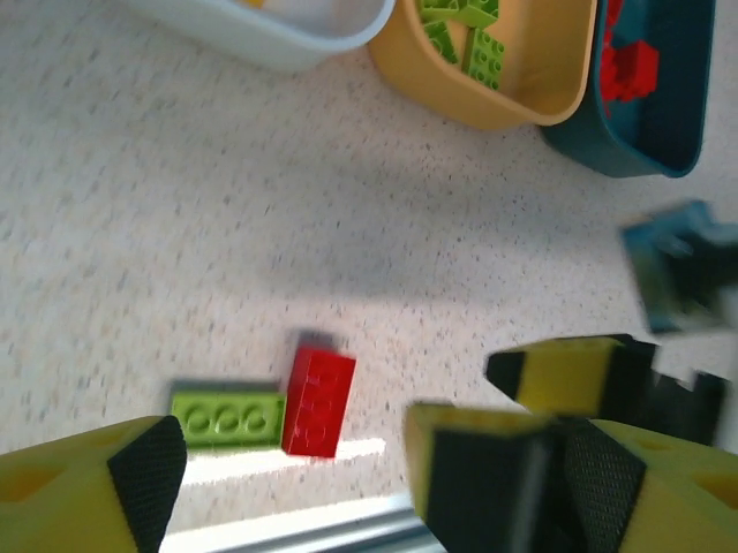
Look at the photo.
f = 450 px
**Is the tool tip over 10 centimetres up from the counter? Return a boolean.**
True.

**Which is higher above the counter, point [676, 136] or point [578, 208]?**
Point [676, 136].

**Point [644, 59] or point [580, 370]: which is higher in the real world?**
Point [580, 370].

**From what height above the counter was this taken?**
About 26.9 centimetres.

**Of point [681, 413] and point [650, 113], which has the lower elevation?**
Point [650, 113].

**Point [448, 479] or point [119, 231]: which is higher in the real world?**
Point [448, 479].

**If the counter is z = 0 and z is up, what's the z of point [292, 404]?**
About 1.6 centimetres.

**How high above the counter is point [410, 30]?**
About 6.3 centimetres.

